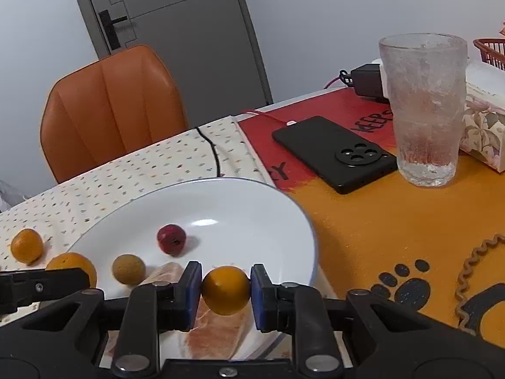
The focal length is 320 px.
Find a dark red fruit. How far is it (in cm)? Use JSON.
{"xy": [172, 236], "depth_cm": 26.2}
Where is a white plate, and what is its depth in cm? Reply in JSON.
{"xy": [241, 222], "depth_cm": 26.1}
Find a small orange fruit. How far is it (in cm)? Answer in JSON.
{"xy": [66, 259], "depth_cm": 20.8}
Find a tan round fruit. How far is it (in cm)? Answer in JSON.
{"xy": [128, 269], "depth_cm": 24.2}
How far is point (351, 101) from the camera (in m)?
0.465
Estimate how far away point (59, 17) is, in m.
1.460
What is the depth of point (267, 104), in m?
1.998
